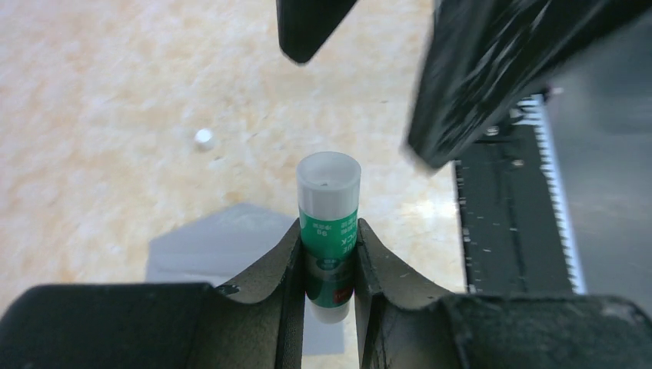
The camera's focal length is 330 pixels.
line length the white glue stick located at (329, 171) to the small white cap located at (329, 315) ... 64mm
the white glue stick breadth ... 19mm
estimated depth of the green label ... 107mm
